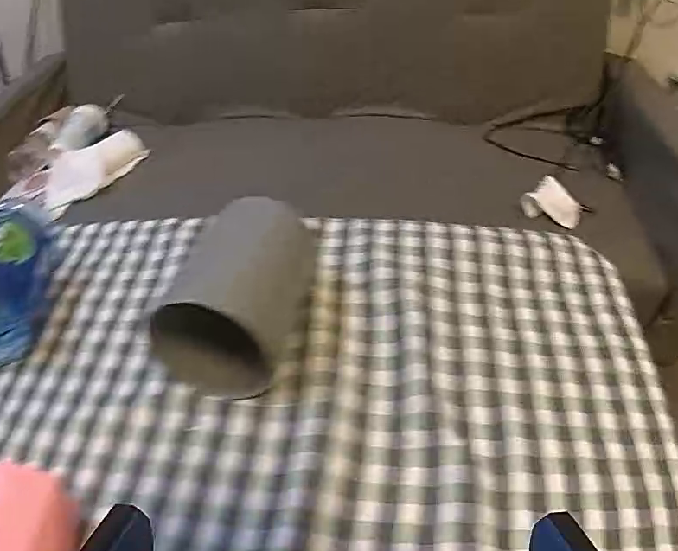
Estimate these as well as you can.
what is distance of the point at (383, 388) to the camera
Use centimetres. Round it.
28cm
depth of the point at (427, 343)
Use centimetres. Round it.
30cm
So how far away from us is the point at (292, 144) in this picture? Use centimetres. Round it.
97cm
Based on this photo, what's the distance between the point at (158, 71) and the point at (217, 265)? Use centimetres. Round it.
98cm
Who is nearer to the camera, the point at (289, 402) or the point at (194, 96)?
The point at (289, 402)
